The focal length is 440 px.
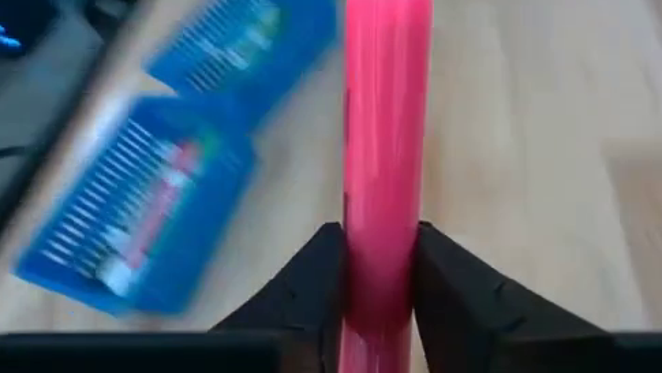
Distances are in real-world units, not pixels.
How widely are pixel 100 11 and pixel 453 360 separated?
27.23 inches

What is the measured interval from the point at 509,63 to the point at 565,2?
7.0cm

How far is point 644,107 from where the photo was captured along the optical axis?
0.248m

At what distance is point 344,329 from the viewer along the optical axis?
0.093m

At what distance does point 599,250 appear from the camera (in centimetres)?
21.7

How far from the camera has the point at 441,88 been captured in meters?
0.315

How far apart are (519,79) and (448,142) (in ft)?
0.219

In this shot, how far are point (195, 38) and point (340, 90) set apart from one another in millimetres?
145

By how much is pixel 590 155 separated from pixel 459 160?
0.073 meters

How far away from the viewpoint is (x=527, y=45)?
0.306 m

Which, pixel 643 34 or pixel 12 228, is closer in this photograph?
pixel 643 34

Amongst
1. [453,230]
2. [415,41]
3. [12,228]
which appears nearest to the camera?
[415,41]

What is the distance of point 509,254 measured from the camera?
0.233 meters

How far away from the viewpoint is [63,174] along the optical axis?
1.438ft

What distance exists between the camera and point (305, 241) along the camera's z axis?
28.7 cm

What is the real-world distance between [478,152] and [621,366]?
0.815 feet

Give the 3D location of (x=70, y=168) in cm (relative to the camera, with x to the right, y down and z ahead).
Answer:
(-25.8, -1.8, 43.9)

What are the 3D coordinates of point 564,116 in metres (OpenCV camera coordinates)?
(0.142, -0.043, 0.265)

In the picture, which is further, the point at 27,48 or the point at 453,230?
the point at 27,48

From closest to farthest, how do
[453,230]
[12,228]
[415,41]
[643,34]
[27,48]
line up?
[415,41] → [453,230] → [643,34] → [12,228] → [27,48]

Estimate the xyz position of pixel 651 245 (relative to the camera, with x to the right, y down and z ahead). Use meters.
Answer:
(0.154, 0.028, 0.209)

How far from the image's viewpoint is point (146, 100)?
344 millimetres

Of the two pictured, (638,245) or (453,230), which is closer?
(638,245)
